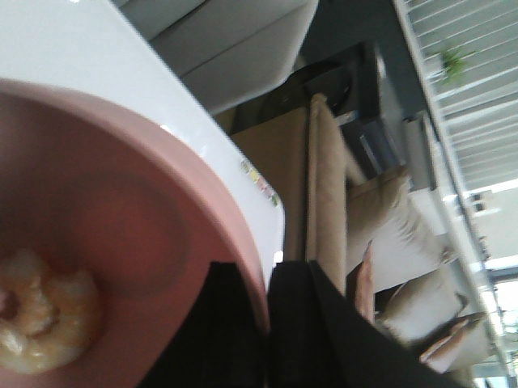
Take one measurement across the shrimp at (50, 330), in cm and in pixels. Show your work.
Actual size ≈ 3.6 cm
Endpoints: (50, 269), (50, 369)
Apparent size = 369 − 269 = 100 px
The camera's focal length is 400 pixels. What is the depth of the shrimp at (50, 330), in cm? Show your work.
Distance = focal length × actual size / apparent size = 400 × 3.6 / 100 = 14.4 cm
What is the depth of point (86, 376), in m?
0.15
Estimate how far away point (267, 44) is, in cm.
100.6
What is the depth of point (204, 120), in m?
0.67
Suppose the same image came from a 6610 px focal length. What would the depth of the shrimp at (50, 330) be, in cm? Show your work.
Distance = focal length × actual size / apparent size = 6610 × 3.6 / 100 = 238.0 cm
